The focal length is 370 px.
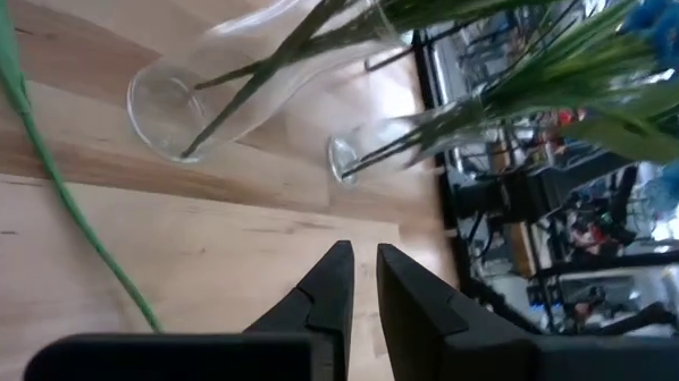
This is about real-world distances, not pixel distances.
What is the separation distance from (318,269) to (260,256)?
178mm

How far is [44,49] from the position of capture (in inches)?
6.59

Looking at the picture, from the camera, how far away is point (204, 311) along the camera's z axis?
8.15 inches

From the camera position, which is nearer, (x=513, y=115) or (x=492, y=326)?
(x=492, y=326)

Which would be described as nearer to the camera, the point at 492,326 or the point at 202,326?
the point at 492,326

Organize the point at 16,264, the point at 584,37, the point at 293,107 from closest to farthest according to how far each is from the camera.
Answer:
the point at 16,264, the point at 584,37, the point at 293,107

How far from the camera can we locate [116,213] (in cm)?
17.8

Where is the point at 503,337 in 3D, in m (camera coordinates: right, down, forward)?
(0.026, 0.023, 0.057)

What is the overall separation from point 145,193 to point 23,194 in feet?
0.172

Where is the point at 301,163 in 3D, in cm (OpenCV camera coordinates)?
(-3.3, -2.3, 31.9)

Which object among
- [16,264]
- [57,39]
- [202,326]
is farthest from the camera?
[202,326]

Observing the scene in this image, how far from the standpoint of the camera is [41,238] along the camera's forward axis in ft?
0.493

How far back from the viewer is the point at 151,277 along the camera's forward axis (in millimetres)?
186

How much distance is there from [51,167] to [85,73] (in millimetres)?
54

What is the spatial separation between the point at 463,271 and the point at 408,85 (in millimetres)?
329

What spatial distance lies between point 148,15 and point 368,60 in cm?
32.7

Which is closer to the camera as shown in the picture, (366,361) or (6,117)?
(6,117)

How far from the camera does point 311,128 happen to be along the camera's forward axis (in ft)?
1.133

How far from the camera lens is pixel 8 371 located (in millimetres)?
133

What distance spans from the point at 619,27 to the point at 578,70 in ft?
0.098

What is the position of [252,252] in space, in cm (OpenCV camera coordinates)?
(-5.9, 4.2, 24.8)

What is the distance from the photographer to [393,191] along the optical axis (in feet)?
1.556

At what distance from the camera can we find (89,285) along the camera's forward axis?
0.161 metres
